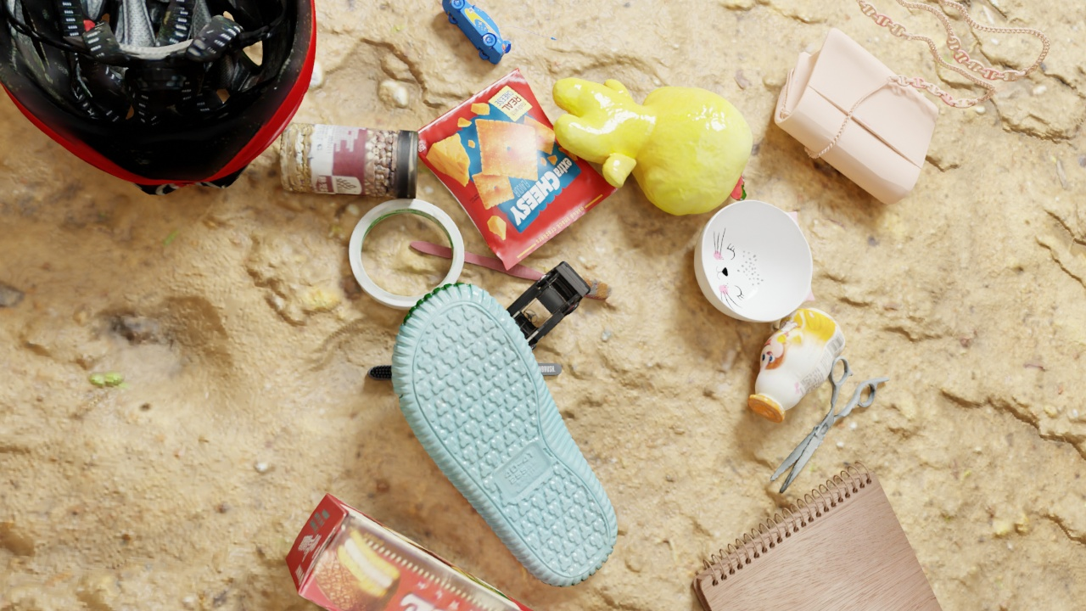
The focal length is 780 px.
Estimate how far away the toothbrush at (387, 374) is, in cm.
65.9
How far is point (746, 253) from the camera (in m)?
0.706
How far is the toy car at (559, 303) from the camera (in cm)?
66.7
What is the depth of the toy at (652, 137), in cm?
70.7
